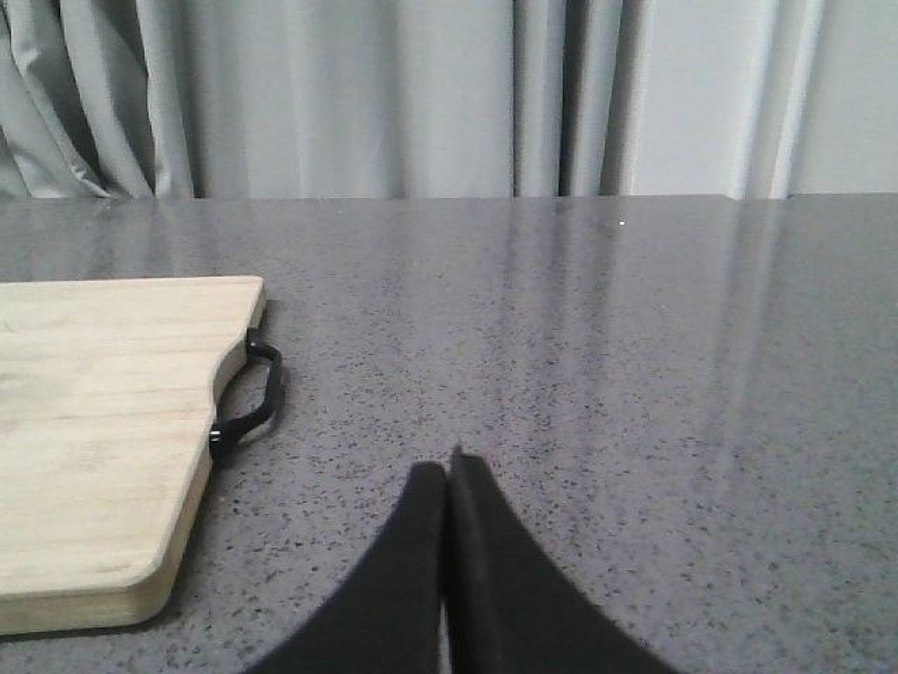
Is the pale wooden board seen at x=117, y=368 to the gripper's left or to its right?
Left, judging by the image.
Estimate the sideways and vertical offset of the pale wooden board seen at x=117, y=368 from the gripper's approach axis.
Shift 15.6 centimeters left and 6.3 centimeters down.
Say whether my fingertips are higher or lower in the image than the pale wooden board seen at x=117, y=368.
In the image, the fingertips appear lower than the pale wooden board seen at x=117, y=368.
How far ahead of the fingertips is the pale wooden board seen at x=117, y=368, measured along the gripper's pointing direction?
Something like 20.0 centimeters.
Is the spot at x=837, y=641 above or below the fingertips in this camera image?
The spot at x=837, y=641 appears below the fingertips in the camera image.
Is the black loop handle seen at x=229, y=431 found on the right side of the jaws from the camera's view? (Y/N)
N
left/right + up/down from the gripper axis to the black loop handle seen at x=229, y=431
Go 9.2 centimeters left and 7.2 centimeters down.
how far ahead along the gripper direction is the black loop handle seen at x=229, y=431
About 15.4 centimeters along the axis.
